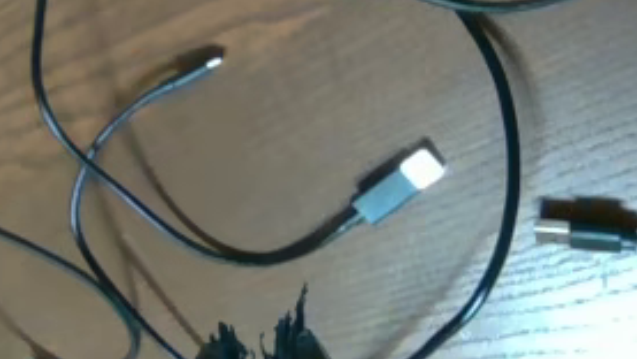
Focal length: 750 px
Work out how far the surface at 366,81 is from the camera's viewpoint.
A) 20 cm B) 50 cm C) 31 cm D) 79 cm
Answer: C) 31 cm
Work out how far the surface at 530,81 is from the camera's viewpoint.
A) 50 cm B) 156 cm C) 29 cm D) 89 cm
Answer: C) 29 cm
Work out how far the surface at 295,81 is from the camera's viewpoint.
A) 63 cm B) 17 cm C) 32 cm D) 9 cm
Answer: C) 32 cm
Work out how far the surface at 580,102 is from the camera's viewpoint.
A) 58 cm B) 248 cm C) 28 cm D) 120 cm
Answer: C) 28 cm
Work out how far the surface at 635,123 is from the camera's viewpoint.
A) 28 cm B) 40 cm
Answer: A) 28 cm
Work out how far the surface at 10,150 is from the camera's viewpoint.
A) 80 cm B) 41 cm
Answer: B) 41 cm
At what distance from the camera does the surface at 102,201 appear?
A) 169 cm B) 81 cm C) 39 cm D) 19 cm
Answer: C) 39 cm
